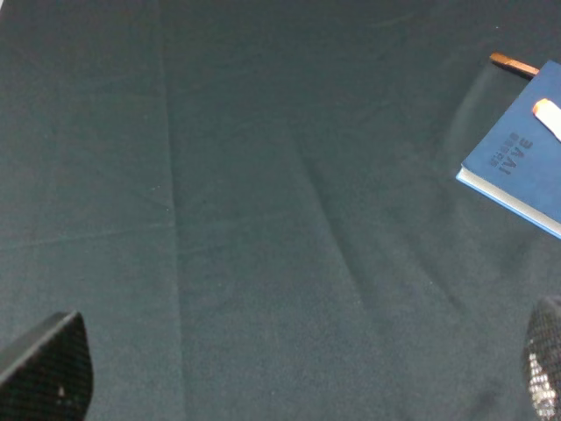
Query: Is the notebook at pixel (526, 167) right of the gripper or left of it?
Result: right
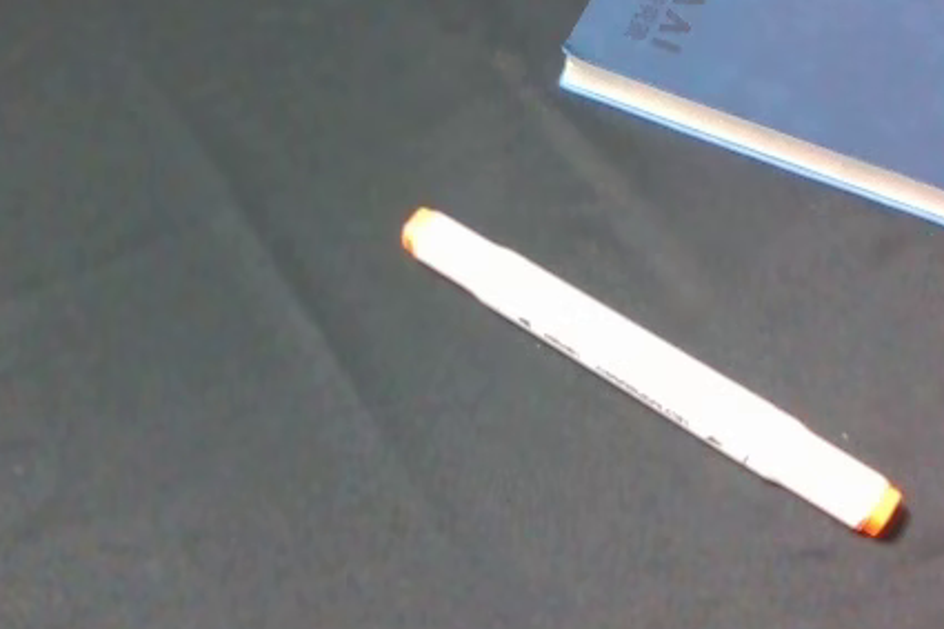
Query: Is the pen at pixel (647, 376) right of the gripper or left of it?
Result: right
